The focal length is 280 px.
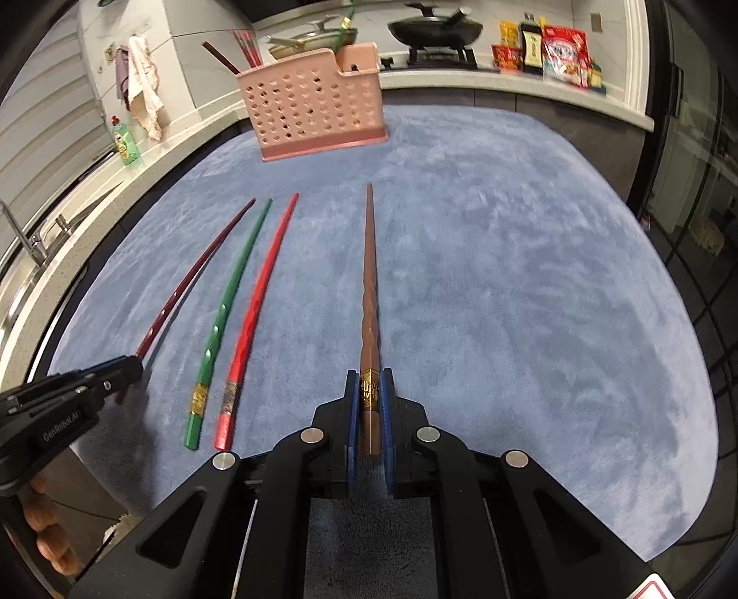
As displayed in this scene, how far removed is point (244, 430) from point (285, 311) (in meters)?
0.078

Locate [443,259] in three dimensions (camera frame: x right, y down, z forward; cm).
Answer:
(4.9, -3.4, 18.7)

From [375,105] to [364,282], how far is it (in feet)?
0.902

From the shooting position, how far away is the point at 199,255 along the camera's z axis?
0.763 ft

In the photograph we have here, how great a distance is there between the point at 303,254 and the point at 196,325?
9.7 centimetres

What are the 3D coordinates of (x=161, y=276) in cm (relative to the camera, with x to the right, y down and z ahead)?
(-20.8, -3.3, 22.6)

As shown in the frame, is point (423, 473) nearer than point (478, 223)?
Yes

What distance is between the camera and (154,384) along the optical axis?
0.503 ft

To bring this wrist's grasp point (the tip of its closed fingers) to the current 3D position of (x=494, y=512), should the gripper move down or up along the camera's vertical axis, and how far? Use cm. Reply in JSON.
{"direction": "down", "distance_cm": 1.8}

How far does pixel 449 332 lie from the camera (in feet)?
0.501

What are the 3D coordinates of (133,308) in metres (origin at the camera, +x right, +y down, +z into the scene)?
(-0.231, -0.001, 0.206)

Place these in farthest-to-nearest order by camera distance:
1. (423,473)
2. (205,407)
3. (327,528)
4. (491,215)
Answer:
(491,215) > (205,407) > (327,528) > (423,473)

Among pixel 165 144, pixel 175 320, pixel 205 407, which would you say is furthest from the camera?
pixel 165 144

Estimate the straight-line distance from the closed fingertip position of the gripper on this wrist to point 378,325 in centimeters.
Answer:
4.0

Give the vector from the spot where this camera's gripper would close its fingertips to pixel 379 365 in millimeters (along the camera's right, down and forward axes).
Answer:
(3, -10, 9)

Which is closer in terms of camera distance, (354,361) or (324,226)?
(354,361)

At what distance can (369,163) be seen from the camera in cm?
29.4

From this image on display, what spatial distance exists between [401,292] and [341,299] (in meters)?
0.038

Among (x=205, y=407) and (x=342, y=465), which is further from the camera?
(x=205, y=407)

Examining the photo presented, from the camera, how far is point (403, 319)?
162 millimetres

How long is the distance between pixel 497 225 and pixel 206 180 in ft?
1.388

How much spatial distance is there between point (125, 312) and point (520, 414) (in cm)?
33.0

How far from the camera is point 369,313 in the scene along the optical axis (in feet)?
0.519

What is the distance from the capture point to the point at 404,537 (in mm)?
93

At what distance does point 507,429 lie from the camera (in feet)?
0.381

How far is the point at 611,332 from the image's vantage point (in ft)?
0.438

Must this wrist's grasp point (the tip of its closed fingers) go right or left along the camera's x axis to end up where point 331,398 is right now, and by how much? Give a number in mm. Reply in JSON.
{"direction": "left", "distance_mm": 21}
